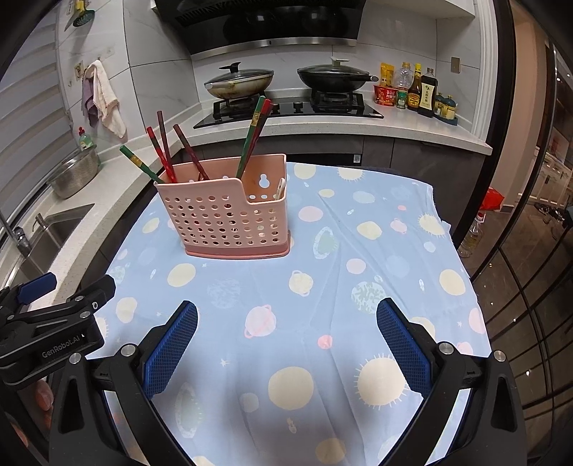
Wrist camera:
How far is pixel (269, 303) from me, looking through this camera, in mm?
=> 292mm.
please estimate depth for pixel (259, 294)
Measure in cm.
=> Estimated at 30.2cm.
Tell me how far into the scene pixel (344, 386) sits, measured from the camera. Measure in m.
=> 0.207m.
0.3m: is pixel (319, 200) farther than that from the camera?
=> Yes.
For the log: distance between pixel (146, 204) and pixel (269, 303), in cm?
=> ~48.8cm
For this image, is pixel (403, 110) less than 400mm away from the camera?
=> No.
